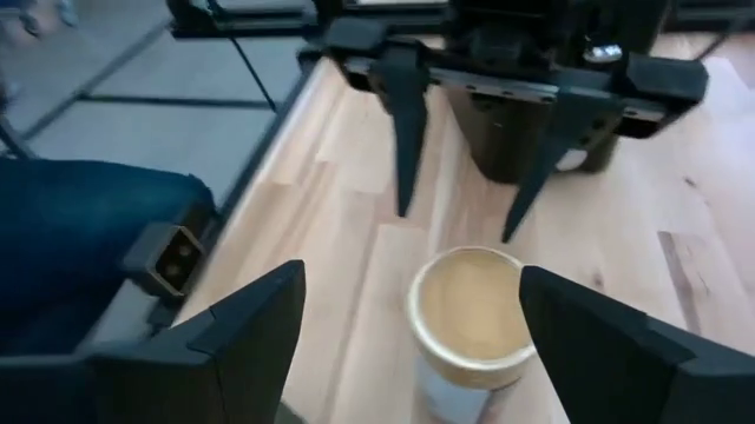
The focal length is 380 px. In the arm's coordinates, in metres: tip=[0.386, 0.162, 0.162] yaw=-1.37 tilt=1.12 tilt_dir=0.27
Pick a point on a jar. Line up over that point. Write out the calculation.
Jar: at (473, 318)
Spot straight below the gripper: (426, 360)
Error right in the image ≈ 0.021 m
Error up in the image ≈ 0.017 m
Image right, in the arm's axes = (cos(yaw), sin(yaw)) = (cos(-1.37), sin(-1.37)) = (0.199, -0.980)
Image up, in the arm's axes = (-sin(yaw), cos(yaw)) = (0.980, 0.199)
Move = error right × image right + error up × image up = 0.021 × (0.199, -0.980) + 0.017 × (0.980, 0.199) = (0.021, -0.017) m
New position = tip + move = (0.386, 0.162) + (0.021, -0.017) = (0.407, 0.145) m
Length of the move = √(0.021² + (-0.017)²) = 0.027 m
Lined up to begin with (within 0.02 m)? 0.027 ≥ 0.02, so no
